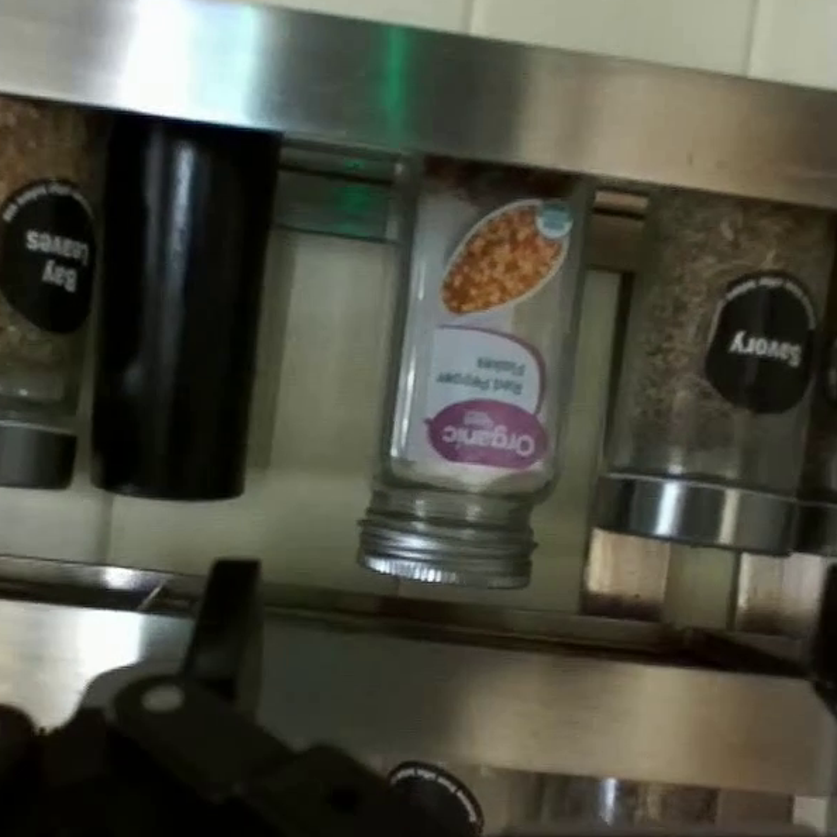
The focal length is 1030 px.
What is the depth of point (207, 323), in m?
0.226
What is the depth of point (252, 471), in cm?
29.1
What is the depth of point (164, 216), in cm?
22.2
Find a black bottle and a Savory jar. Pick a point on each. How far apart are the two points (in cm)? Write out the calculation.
Black bottle: at (183, 310), depth ≈ 22.5 cm
Savory jar: at (719, 351), depth ≈ 22.6 cm
Gap in the image plane ≈ 11.7 cm
Depth gap = 22.6 − 22.5 = 0.1 cm
Distance = √(gap in the image plane² + depth gap²) = √(11.7² + 0.1²) = 11.7 cm
